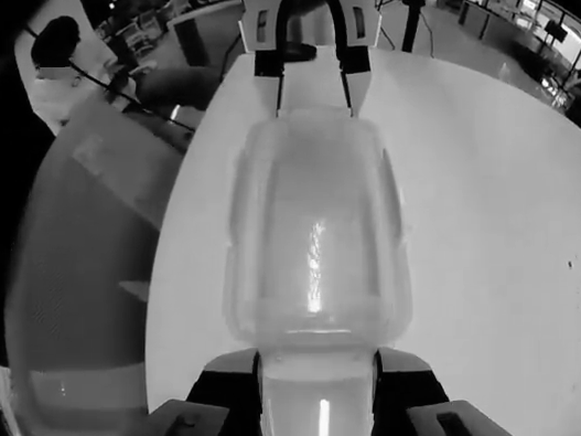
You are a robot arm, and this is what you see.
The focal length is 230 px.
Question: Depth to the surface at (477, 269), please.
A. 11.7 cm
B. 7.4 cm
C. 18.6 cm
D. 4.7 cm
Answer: C. 18.6 cm

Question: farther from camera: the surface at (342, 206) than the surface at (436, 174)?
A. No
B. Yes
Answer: A. No

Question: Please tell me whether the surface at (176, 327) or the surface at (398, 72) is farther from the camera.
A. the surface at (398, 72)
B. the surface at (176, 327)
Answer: A. the surface at (398, 72)

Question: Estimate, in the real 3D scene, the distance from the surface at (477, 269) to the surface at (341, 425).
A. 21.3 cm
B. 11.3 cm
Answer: A. 21.3 cm

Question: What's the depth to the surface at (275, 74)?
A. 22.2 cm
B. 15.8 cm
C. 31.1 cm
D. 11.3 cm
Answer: B. 15.8 cm

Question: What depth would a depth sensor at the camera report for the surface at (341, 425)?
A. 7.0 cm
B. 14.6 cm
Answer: B. 14.6 cm

